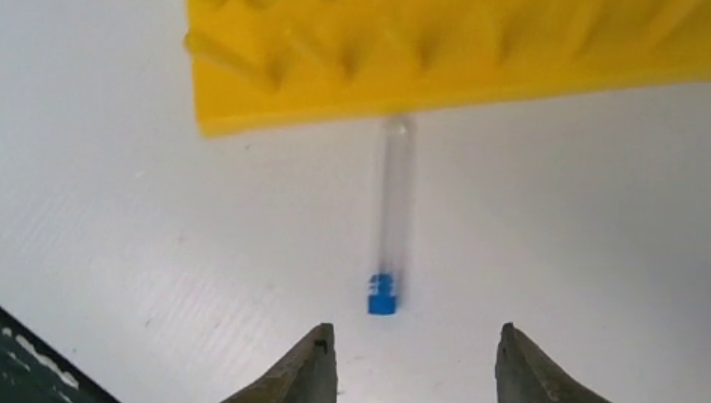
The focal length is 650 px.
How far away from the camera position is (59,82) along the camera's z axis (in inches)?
12.94

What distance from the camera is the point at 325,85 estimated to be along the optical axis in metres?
0.285

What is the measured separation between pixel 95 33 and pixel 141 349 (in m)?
0.149

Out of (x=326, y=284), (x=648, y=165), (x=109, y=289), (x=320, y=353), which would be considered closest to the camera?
(x=320, y=353)

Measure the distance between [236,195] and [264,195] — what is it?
14 millimetres

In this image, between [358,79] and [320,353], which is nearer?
[320,353]

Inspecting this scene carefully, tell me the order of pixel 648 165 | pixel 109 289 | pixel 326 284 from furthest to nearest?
pixel 109 289, pixel 326 284, pixel 648 165

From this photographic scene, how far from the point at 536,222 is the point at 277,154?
12.0cm

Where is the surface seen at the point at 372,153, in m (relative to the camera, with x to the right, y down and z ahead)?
(0.008, -0.021, 0.293)

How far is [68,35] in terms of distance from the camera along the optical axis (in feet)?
1.079

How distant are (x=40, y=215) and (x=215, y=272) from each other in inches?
3.63

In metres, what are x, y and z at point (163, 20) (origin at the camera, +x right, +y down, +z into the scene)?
(-0.087, -0.082, 0.319)

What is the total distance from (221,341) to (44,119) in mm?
136

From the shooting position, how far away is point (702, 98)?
0.264 metres

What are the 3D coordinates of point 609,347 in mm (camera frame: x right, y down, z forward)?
(109, 63, 266)

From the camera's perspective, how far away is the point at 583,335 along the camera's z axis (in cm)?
26.8

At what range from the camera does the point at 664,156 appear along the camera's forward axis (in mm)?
266

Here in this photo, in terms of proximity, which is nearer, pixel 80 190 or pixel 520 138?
pixel 520 138

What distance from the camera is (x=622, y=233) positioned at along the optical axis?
0.267m

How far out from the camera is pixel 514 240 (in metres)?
0.277

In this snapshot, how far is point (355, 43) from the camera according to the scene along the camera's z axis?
283 mm

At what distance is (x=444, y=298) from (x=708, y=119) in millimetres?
135

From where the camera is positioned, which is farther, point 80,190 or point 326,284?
point 80,190
